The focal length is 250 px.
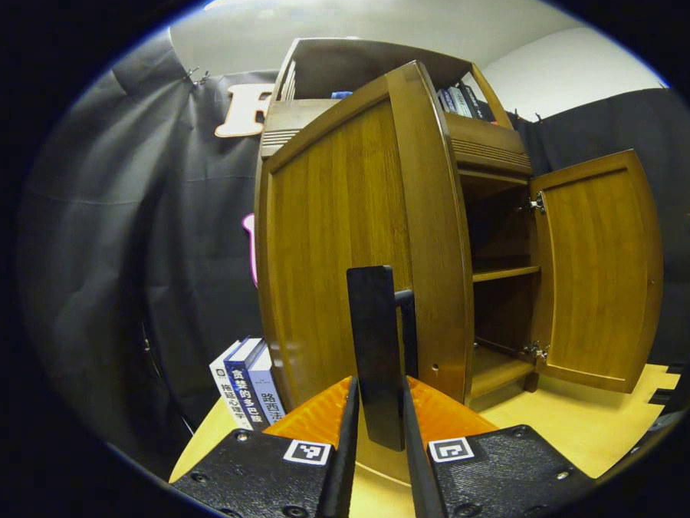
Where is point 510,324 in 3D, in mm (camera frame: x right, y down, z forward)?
(417, 189, 498)

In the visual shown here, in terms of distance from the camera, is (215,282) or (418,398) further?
(215,282)

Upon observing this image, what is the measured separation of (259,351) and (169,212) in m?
0.52

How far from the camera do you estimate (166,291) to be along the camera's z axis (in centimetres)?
52.6

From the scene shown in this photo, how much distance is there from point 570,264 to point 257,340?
624 mm

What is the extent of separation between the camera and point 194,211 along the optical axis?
0.62m

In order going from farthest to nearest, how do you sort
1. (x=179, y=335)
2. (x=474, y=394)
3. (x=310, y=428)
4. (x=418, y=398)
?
(x=179, y=335) → (x=474, y=394) → (x=418, y=398) → (x=310, y=428)

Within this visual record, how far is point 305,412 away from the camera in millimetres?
91

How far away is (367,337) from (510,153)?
1.682 feet

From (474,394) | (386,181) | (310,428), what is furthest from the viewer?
(474,394)

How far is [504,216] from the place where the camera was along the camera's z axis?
0.49m

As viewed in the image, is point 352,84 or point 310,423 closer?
point 310,423

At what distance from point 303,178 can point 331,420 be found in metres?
0.24

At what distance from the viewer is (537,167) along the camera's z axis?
2.802 feet

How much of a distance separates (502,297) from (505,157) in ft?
1.28

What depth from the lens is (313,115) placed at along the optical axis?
33.2cm

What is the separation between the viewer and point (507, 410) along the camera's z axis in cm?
35.9

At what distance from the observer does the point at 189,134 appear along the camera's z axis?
1.968 feet

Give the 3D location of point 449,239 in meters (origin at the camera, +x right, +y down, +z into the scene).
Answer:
(0.056, -0.012, 0.122)

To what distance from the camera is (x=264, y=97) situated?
0.66 m

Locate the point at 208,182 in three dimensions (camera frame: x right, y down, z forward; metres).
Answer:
(-0.420, -0.262, 0.631)

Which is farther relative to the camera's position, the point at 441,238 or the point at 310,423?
the point at 441,238

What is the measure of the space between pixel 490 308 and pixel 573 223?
1.216ft
